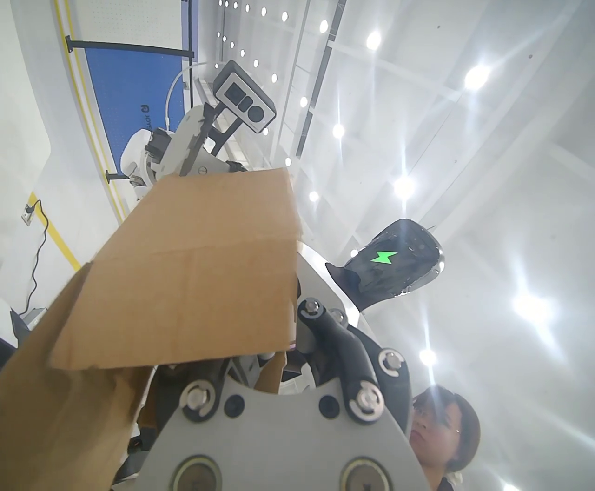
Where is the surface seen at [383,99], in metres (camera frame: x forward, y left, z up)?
(4.001, -1.847, 2.794)

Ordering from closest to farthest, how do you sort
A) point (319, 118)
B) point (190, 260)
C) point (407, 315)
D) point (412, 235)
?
point (190, 260), point (412, 235), point (407, 315), point (319, 118)

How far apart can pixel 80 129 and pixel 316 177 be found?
4.760 m

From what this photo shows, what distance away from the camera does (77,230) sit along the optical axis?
6.247 feet

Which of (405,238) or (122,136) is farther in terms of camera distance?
(122,136)

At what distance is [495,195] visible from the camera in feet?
9.830

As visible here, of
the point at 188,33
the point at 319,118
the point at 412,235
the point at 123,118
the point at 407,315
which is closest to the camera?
the point at 412,235

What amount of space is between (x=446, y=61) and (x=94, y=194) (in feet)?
16.777

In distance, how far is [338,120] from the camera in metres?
4.916

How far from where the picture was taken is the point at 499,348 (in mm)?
2998

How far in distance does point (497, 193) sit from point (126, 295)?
428.9cm

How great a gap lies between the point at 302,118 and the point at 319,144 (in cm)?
82.0

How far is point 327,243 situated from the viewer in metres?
5.762

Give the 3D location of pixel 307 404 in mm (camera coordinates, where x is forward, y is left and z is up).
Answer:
(57, -6, -40)

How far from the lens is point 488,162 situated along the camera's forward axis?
303.9cm

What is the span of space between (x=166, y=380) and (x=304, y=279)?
6.6 centimetres

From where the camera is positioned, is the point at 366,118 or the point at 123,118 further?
the point at 366,118

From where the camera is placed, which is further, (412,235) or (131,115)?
(131,115)

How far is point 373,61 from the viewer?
3.929m

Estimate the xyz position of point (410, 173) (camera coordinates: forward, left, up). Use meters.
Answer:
(4.008, -2.312, 1.404)

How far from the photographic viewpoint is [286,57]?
17.331 ft

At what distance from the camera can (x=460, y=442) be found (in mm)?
545

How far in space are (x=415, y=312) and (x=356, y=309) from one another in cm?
443.0
